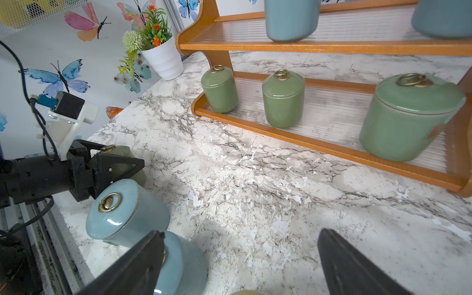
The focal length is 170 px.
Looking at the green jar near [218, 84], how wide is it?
7.0 cm

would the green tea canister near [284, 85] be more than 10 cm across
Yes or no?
No

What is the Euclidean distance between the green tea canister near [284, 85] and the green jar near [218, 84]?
13.9 cm

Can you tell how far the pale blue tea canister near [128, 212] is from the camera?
21.8 cm

